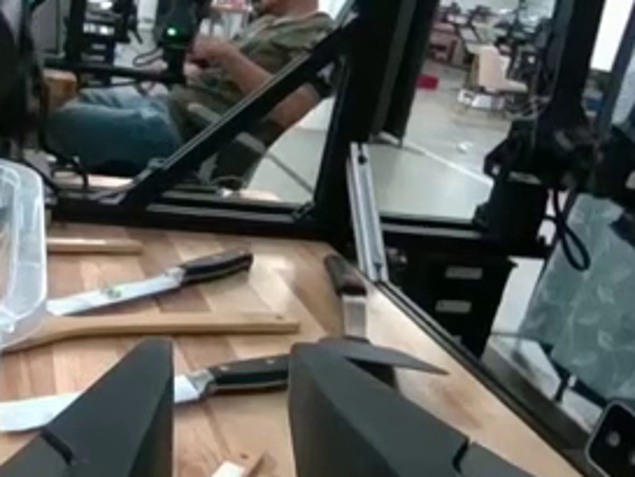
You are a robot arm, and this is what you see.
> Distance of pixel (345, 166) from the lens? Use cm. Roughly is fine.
I'd estimate 91 centimeters.
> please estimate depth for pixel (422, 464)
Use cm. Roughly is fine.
7 centimeters or so.
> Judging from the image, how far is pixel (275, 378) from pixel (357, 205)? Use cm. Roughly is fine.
Around 38 centimeters, point to point.
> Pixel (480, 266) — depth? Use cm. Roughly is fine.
About 118 centimeters.
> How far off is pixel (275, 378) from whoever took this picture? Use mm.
Its depth is about 526 millimeters.
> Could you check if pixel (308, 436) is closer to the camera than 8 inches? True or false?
True
